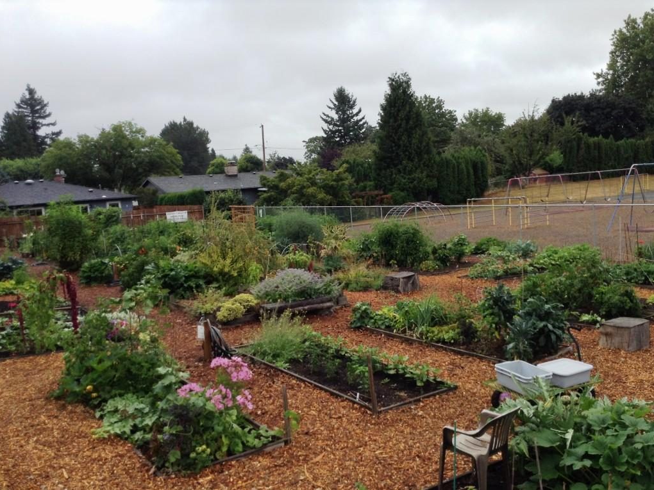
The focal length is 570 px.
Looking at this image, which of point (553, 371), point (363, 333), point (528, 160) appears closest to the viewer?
point (553, 371)

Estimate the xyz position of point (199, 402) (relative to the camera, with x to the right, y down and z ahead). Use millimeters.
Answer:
(-878, 1082, 3922)

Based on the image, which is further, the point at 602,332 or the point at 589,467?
the point at 602,332

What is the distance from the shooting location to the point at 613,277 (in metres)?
8.34

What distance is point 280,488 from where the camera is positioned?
353cm

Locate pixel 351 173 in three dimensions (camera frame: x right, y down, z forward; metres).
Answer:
(1.57, -4.52, 36.28)

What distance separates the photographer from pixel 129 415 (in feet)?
15.2

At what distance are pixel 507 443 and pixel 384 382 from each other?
2272mm

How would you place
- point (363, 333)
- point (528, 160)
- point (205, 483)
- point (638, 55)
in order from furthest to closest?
1. point (638, 55)
2. point (528, 160)
3. point (363, 333)
4. point (205, 483)

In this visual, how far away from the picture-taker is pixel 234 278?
9.93 meters

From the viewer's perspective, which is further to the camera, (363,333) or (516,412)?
(363,333)

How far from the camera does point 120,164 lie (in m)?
57.3

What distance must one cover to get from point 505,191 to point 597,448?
35647 millimetres

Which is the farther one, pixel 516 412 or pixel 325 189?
pixel 325 189

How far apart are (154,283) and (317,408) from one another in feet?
16.7

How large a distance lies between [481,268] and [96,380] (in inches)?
317

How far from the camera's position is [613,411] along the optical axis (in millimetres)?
3170

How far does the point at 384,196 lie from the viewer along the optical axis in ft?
105

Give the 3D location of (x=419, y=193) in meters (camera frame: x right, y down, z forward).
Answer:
(5.35, -2.99, 33.25)

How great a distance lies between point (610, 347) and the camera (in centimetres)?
618

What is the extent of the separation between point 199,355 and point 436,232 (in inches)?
598

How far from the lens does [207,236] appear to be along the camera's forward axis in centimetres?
1099

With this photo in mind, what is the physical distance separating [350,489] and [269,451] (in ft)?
2.51
